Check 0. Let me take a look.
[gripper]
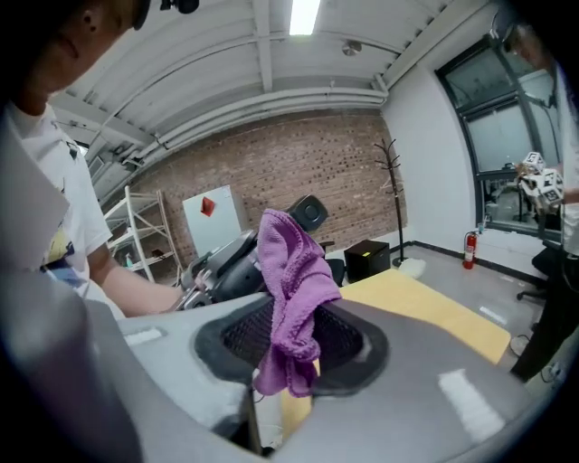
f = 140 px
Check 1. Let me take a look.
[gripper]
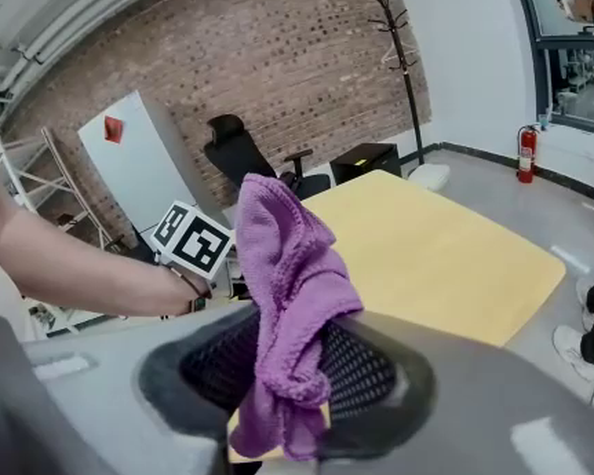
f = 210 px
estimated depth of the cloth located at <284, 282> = 0.10 m
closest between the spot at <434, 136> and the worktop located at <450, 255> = the worktop located at <450, 255>
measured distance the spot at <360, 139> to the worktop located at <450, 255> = 2.00 m
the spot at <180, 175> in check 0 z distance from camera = 1.66 m
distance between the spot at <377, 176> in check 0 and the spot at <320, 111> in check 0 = 1.38 m
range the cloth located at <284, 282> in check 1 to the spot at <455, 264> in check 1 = 0.34 m
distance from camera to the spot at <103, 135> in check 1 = 0.92 m
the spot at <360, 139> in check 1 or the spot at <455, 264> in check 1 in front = the spot at <455, 264> in check 1
